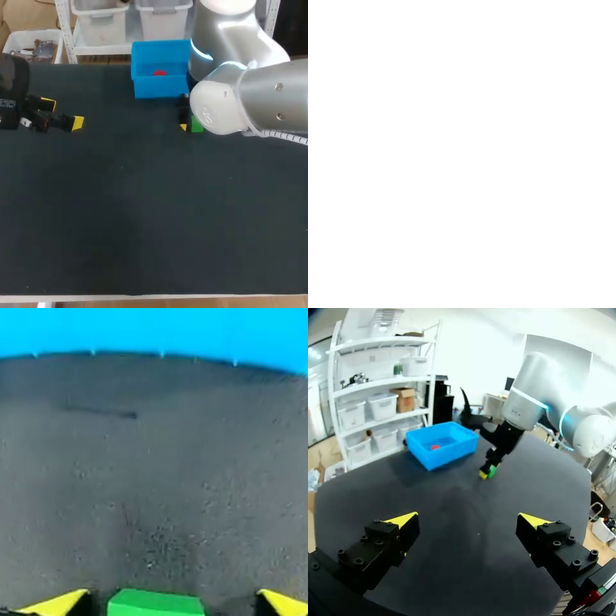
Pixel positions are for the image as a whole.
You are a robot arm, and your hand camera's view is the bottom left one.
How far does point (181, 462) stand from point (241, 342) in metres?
0.06

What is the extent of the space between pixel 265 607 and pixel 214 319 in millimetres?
107

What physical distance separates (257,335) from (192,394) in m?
0.04

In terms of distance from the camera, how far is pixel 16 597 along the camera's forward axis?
0.10 meters

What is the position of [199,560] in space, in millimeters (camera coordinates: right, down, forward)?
(16, 35, 98)

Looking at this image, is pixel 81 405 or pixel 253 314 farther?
pixel 81 405

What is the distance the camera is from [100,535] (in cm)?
10.5

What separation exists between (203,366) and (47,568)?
0.352 feet

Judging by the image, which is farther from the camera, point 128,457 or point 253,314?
point 128,457

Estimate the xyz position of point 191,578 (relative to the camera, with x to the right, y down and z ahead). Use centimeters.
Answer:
(1.3, 4.2, 9.7)

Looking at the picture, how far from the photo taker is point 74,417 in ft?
0.40

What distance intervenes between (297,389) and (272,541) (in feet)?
0.22

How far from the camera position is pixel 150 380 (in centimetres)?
12.1

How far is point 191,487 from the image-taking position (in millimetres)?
107

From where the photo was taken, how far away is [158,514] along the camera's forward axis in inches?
4.13

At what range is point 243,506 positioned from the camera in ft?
0.34

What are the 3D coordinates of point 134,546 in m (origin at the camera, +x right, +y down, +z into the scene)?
(-0.008, 0.031, 0.103)

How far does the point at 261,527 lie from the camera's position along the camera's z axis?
99mm

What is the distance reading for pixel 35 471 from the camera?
116 mm
